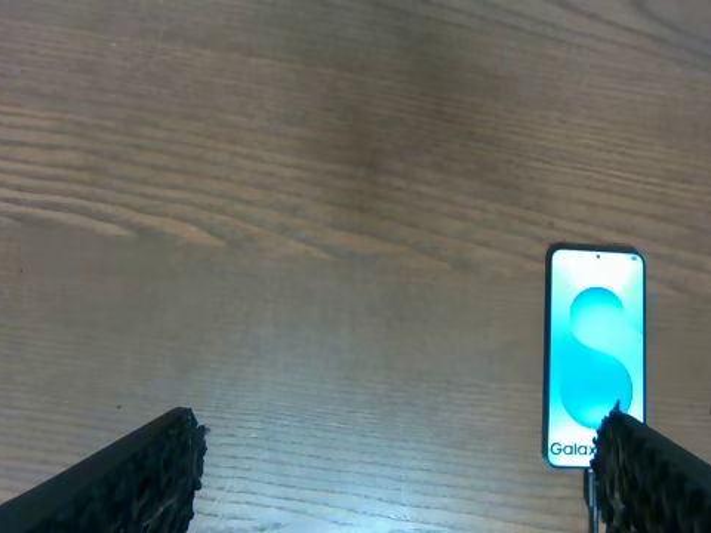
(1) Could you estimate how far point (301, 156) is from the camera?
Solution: 0.350 m.
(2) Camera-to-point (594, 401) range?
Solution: 0.327 m.
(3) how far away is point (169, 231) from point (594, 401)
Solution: 0.320 m.
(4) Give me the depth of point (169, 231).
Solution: 0.342 m.
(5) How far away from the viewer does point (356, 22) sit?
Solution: 0.362 m.
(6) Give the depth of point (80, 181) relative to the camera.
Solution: 0.344 m.
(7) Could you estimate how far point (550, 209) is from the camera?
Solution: 0.351 m.
